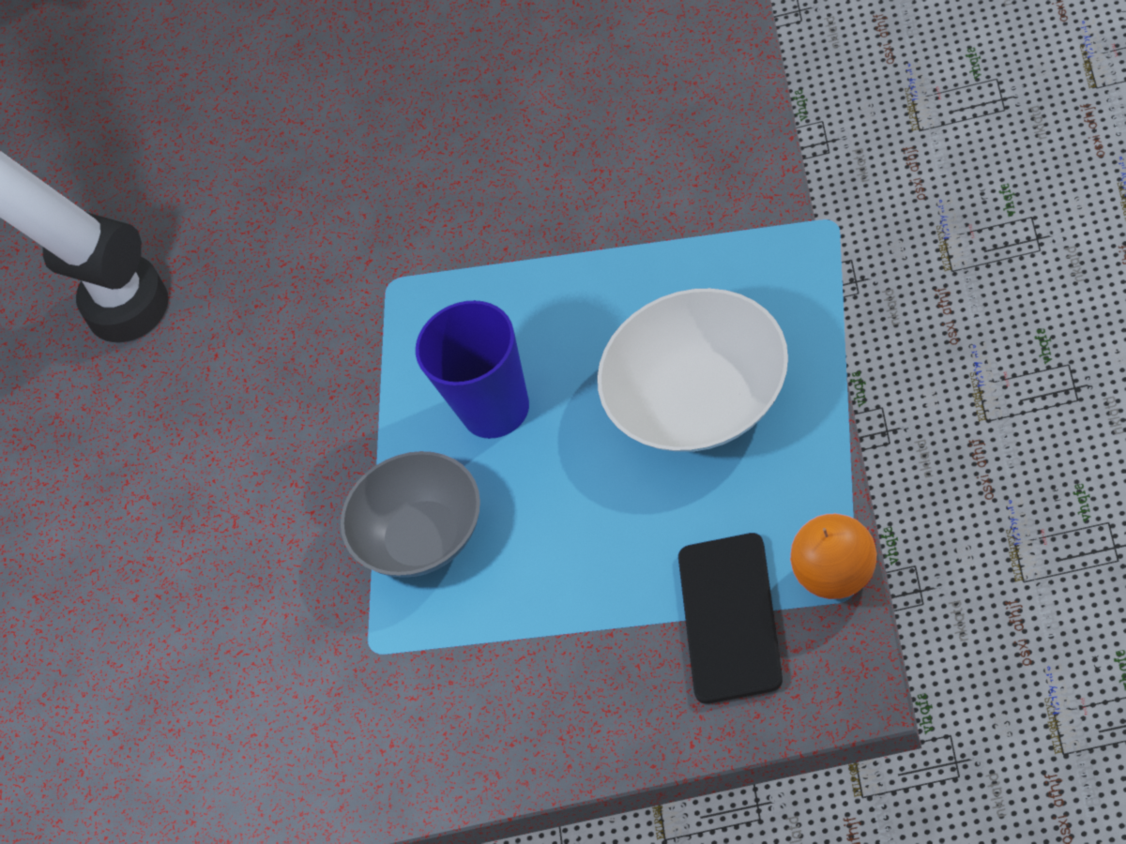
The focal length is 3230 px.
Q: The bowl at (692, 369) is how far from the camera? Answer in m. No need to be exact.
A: 2.6 m.
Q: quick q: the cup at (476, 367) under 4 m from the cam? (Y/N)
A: Y.
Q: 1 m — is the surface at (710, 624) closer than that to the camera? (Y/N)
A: N.
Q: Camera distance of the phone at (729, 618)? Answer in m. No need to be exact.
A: 2.5 m.
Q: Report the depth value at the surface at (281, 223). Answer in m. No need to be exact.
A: 2.8 m.
